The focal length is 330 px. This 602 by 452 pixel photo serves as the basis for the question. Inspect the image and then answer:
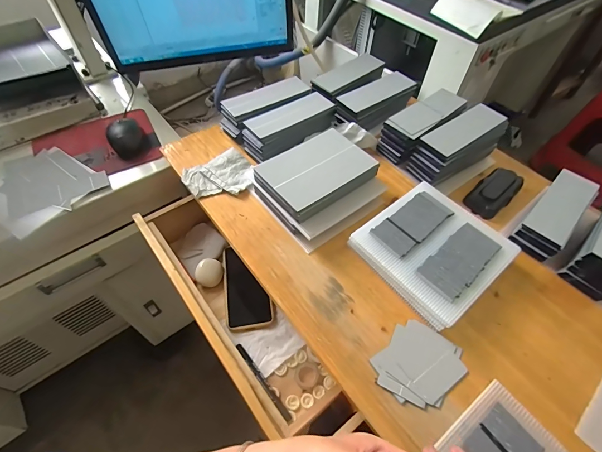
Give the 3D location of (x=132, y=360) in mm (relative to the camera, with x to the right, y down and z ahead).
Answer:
(-565, 452, 1095)

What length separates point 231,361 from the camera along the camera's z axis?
0.43 m

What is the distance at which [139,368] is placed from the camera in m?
1.10

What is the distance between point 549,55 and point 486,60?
0.80 meters

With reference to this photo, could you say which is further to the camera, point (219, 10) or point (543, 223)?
point (219, 10)

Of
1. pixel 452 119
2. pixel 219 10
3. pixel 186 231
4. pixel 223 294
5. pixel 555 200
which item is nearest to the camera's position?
pixel 555 200

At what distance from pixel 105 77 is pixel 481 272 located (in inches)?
35.93

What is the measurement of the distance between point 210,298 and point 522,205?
541 millimetres

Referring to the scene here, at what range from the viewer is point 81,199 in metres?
0.56

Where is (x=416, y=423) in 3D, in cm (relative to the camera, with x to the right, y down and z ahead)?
(11.6, 19.9, 32.9)

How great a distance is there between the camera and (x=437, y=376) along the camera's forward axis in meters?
0.35

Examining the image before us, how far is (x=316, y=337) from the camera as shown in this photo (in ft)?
1.25

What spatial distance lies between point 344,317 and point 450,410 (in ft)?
0.47

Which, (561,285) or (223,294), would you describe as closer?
(561,285)

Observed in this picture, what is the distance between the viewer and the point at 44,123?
66.9 cm

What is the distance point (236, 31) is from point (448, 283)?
0.74 meters

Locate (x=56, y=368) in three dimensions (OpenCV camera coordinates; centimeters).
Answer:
(-74.7, 43.4, 99.4)

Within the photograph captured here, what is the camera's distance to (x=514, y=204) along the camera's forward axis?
0.52 meters

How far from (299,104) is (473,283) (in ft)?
1.28

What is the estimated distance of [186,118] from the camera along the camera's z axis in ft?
6.12

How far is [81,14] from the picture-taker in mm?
706

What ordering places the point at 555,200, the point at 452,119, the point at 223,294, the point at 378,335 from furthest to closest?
the point at 223,294 > the point at 452,119 > the point at 555,200 > the point at 378,335

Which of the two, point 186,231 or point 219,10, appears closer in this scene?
point 186,231
